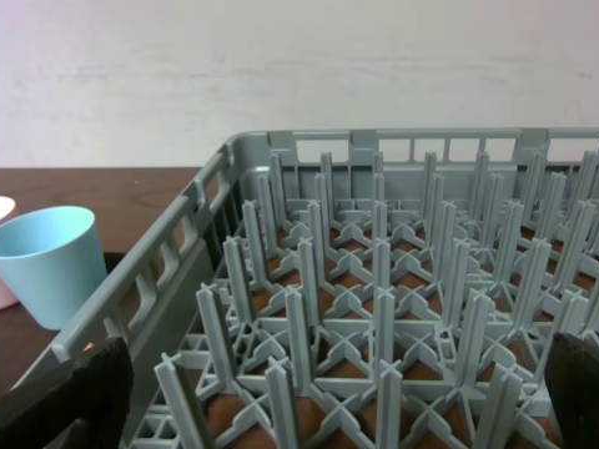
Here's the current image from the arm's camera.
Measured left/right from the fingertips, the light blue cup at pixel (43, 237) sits 252 mm to the left.
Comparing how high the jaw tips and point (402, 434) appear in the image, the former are higher.
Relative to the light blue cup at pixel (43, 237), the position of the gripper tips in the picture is lower.
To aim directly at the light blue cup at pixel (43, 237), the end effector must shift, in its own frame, down.
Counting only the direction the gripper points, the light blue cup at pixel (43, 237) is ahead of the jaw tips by 228 mm.
